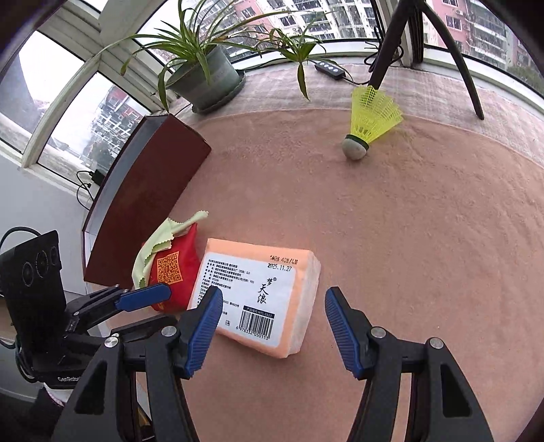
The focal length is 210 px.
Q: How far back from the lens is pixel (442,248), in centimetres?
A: 14.0 centimetres
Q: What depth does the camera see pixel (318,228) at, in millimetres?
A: 201 millimetres
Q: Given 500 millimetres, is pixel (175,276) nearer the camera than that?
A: Yes
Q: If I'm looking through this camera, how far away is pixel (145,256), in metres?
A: 0.226 metres
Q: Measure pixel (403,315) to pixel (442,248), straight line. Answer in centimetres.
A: 6.8 centimetres
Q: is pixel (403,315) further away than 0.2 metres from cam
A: No
